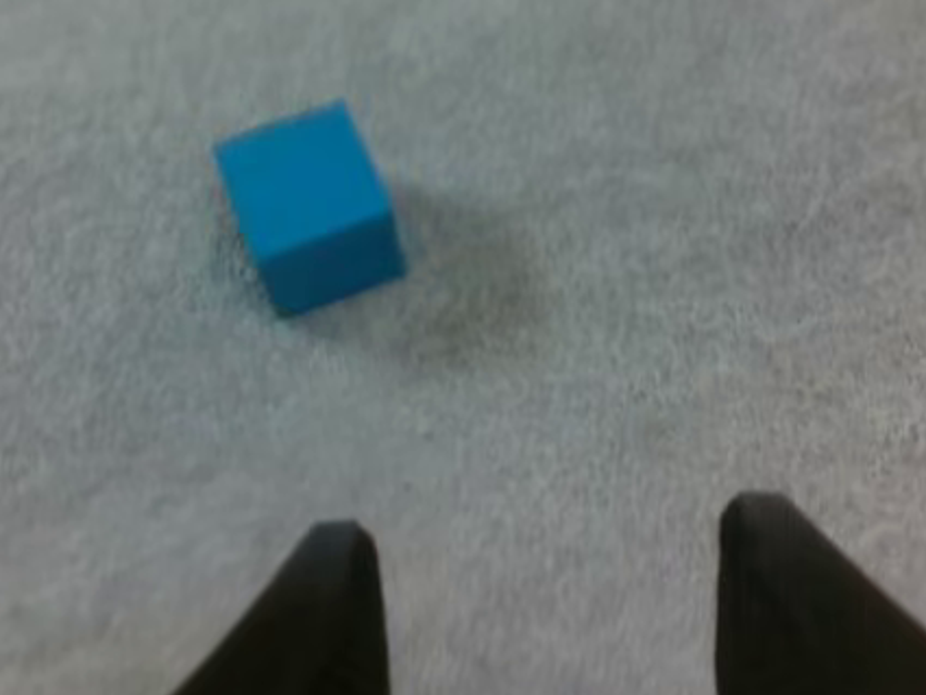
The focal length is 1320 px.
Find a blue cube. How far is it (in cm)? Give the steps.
Pixel: (310, 208)
Edge pixels: (281, 121), (345, 297)
Apparent size = √((345 - 281)² + (297 - 121)²) = 187 px
True size ≈ 5.0 cm
Depth = focal length · true size / apparent size = 1320 · 5.0 / 187 = 35.3 cm
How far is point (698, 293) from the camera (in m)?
0.357
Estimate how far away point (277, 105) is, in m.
0.394
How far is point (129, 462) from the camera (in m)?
0.346
